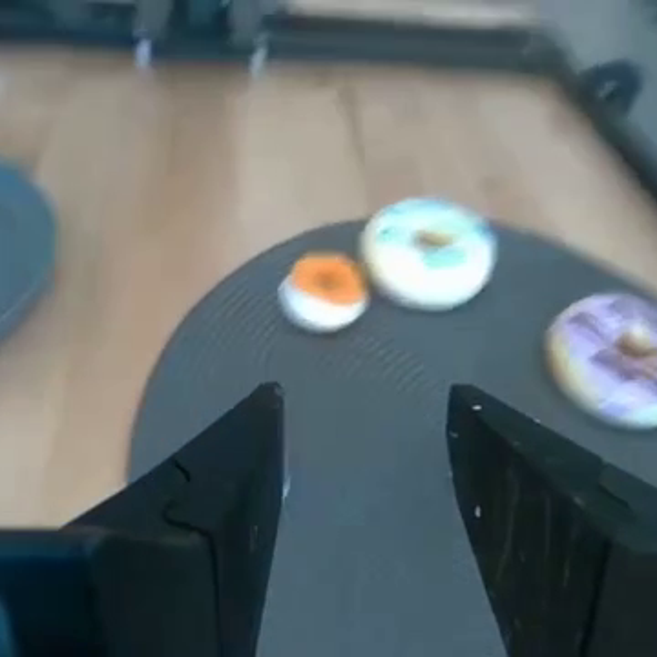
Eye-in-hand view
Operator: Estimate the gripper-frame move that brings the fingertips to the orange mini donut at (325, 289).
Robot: 0.2 centimeters to the left / 4.1 centimeters down / 23.0 centimeters forward
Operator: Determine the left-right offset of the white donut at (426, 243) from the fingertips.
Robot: 6.1 centimeters to the right
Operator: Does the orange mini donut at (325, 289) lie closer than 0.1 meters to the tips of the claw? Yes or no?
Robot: no
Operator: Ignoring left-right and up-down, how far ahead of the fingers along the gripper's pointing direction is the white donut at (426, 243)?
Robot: about 26.3 centimeters
